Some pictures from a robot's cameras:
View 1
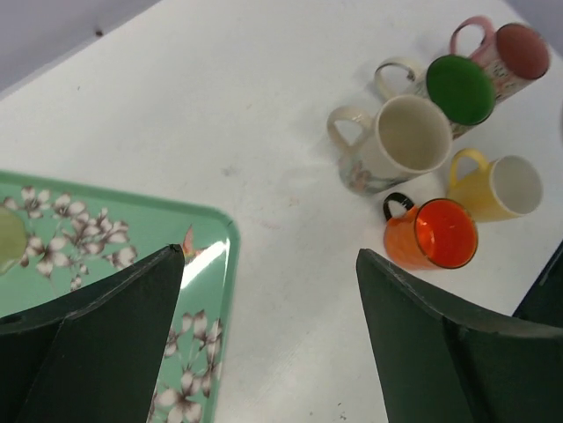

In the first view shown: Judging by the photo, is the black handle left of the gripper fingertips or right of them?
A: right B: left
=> A
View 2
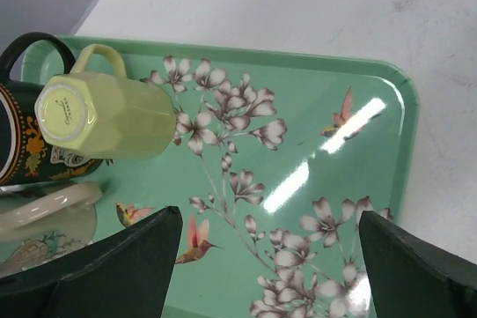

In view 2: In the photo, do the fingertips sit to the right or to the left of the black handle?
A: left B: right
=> B
